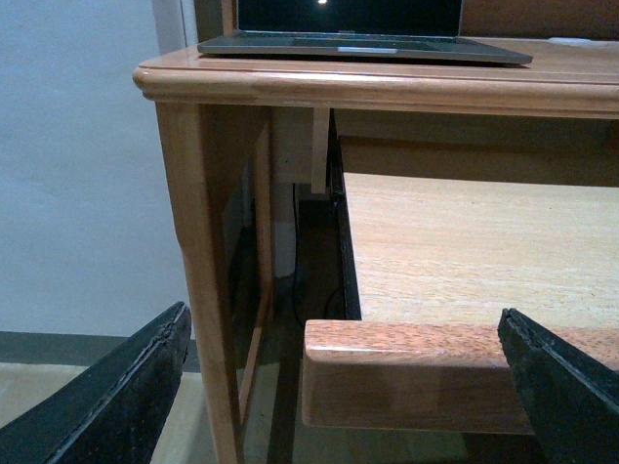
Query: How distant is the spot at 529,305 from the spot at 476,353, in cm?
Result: My estimate is 7.2cm.
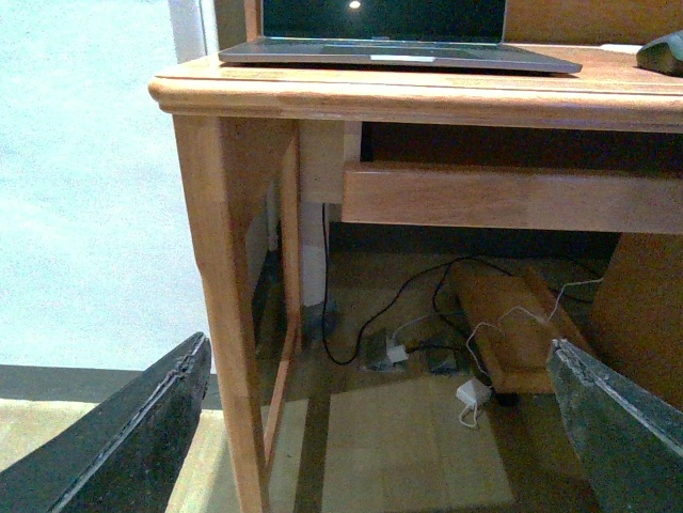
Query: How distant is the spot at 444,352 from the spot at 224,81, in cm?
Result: My estimate is 96.0cm.
